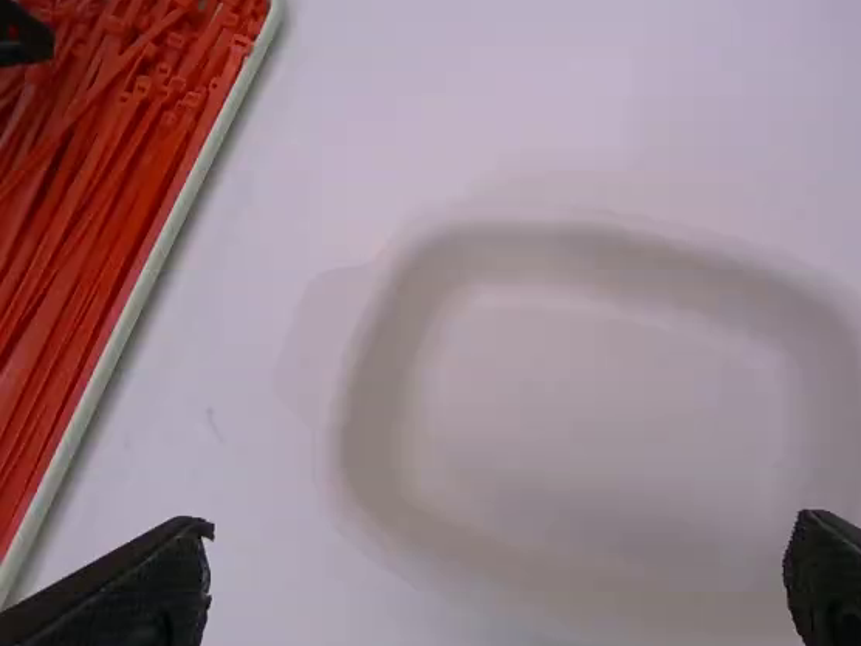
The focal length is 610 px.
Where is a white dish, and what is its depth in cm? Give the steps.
Pixel: (600, 405)
Opposite edges: (565, 630), (668, 232)
Apparent span = √((668 - 565)² + (630 - 232)²) = 411 px
Physical span ≈ 15.1 cm
Depth = focal length · physical span / apparent span = 610 · 15.1 / 411 = 22.4 cm
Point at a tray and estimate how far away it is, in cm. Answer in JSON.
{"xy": [152, 268], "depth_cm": 28.9}
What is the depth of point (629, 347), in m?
0.254
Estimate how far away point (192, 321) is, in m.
0.286
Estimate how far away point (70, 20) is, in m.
0.336
